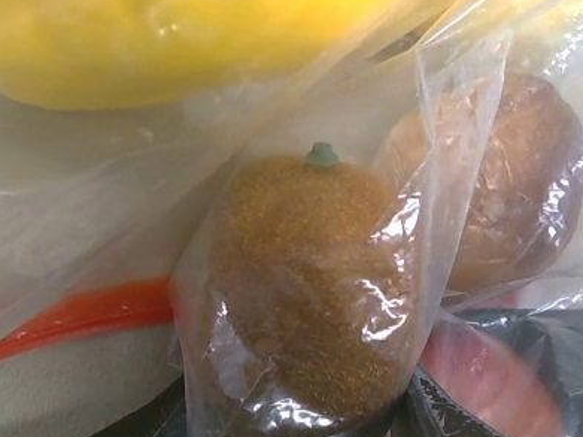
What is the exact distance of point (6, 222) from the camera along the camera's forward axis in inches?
4.61

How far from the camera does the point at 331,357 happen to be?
0.11 m

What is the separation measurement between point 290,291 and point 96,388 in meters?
0.06

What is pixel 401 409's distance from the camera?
4.54 inches

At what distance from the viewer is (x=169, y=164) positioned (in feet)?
0.45

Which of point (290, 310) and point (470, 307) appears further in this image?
point (470, 307)

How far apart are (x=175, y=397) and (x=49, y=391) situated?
35 mm

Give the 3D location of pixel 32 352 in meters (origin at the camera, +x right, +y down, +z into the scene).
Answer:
(-0.055, 0.029, 0.126)

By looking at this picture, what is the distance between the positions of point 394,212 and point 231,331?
4.0cm

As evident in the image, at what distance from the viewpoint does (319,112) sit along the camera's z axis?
15.8 centimetres

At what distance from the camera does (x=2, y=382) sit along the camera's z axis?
0.12 metres

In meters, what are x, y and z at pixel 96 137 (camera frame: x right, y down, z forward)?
(-0.040, -0.016, 0.126)

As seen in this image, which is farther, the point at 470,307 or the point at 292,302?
the point at 470,307

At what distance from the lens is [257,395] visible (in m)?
0.11

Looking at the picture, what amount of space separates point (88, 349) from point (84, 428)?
0.02m

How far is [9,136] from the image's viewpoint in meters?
0.12

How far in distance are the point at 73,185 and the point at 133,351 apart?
41 millimetres

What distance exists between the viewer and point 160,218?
0.450ft

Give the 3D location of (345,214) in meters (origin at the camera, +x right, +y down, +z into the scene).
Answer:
(0.011, -0.001, 0.113)

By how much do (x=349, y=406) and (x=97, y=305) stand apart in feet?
0.20

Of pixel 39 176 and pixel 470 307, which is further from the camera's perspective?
pixel 470 307
